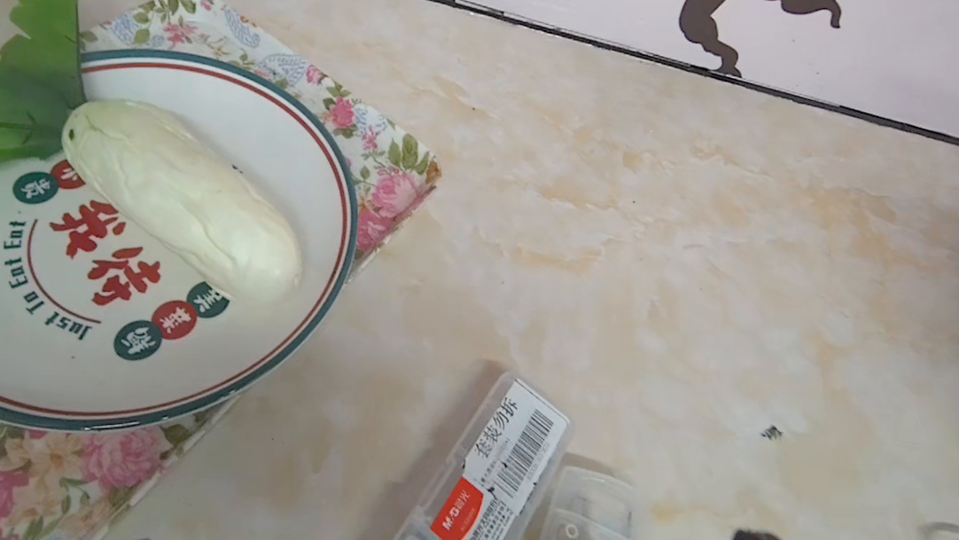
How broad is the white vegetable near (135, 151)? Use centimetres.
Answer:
4.2 centimetres.
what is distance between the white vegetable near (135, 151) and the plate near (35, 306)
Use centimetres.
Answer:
7.4 centimetres.
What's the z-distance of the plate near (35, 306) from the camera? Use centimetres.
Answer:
25.1 centimetres.
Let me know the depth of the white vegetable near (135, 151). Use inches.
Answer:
10.0 inches.
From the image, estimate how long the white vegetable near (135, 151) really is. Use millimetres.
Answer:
124 millimetres.
